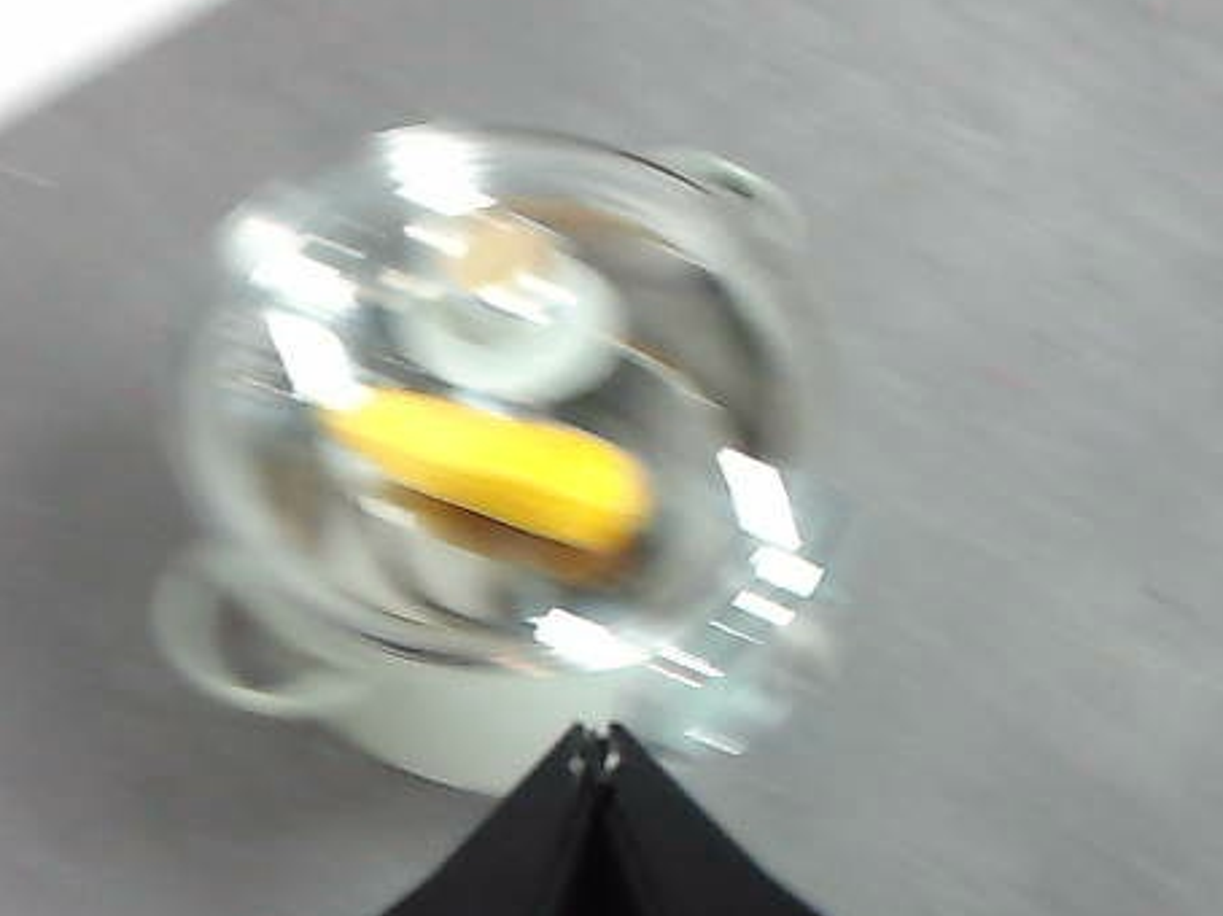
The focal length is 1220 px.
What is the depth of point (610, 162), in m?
0.516
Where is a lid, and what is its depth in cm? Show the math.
Location: (497, 381)
Endpoints: (185, 381), (801, 414)
Apparent size = √((801 − 185)² + (414 − 381)²) = 617 px
Physical size ≈ 23.2 cm
Depth = focal length × physical size ÷ apparent size = 1220 × 23.2 ÷ 617 = 45.9 cm
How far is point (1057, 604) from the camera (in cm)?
55.8
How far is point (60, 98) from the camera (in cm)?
73.7
